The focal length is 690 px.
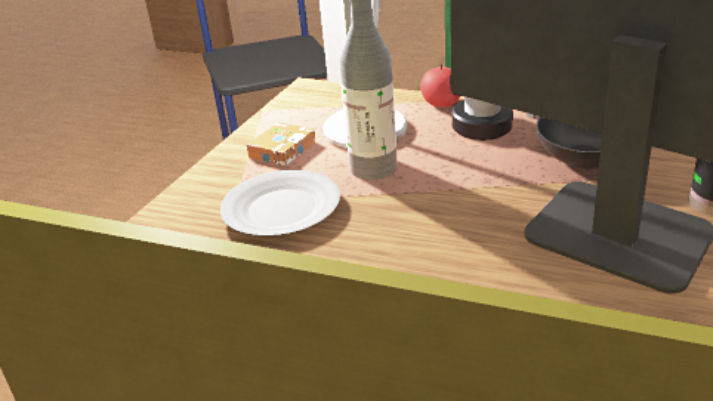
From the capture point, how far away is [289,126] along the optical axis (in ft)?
3.882

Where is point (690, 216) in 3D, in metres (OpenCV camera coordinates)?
(0.455, 0.025, 0.897)

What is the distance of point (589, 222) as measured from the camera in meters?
0.908

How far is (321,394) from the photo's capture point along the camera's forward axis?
0.695 meters

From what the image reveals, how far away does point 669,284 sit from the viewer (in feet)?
2.597

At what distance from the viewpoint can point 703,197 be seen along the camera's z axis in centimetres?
90.6

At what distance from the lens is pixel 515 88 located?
891mm

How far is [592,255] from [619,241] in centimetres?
4.7

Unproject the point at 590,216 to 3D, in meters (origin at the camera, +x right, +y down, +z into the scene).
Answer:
(0.321, 0.024, 0.919)

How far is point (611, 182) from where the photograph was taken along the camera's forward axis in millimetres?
831

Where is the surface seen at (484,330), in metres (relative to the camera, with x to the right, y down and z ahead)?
(0.105, 0.107, 0.569)

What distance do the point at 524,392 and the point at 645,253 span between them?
350 millimetres

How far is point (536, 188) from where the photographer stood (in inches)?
39.63

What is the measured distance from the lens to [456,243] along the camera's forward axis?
91.5 cm
